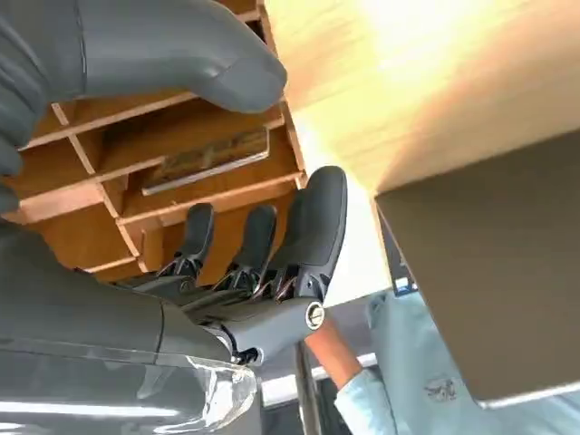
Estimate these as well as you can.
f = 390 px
Q: I'd like the distance from the camera to pixel (250, 144). Report lengths in inches.
A: 6.8 inches
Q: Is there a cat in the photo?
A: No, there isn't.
Q: how much further is pixel (294, 176) than the spot at (207, 162) from the cam
Report lengths in inches.
A: 1.3 inches
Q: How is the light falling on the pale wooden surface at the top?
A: A bright glare washes out part of the wooden surface.
Q: i need the depth for pixel (346, 393)
Report lengths in inches.
A: 28.5 inches
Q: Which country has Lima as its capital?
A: Lima is the capital of Peru.
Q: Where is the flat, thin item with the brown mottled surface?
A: It is lying in one of the compartments of the wooden shelf.
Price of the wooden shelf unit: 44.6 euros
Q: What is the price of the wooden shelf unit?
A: The wooden shelf unit costs 44.6 euros.
